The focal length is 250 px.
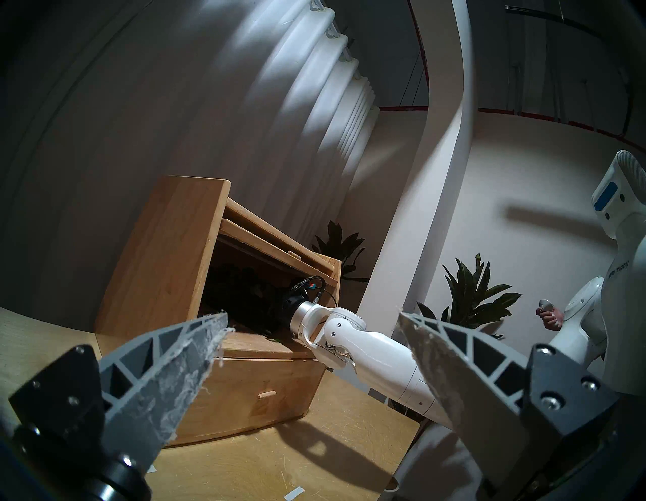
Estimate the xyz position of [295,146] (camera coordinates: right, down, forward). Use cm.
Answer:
(-15.1, -66.8, 156.7)

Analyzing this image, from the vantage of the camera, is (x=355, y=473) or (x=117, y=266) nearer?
(x=355, y=473)

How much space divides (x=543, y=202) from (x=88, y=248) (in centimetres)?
261.7

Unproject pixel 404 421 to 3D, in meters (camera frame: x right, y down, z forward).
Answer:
(0.290, 0.580, 0.753)

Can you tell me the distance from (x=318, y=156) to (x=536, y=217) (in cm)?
163.8

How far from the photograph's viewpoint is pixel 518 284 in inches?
57.47

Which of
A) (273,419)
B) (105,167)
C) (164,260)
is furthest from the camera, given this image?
(105,167)

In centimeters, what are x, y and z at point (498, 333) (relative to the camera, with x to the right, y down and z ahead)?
(114.8, 54.2, 142.0)

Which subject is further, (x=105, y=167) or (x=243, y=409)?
(x=105, y=167)

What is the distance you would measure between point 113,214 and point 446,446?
2099mm

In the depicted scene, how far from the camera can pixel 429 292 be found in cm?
162.5

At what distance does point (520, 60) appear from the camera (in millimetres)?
1719

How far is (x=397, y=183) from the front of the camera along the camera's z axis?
2.139m

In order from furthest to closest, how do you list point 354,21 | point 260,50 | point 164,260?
point 354,21 → point 260,50 → point 164,260

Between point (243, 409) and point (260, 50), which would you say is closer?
point (243, 409)

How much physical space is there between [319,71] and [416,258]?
139.8 cm

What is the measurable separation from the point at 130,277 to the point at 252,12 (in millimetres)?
1438

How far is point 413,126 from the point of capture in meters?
2.247

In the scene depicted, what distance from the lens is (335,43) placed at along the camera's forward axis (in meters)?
1.614

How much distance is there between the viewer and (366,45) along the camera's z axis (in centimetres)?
297.8

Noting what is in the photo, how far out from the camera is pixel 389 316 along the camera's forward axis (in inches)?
46.93

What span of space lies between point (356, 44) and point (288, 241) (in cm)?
384.2

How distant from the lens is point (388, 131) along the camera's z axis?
7.665ft
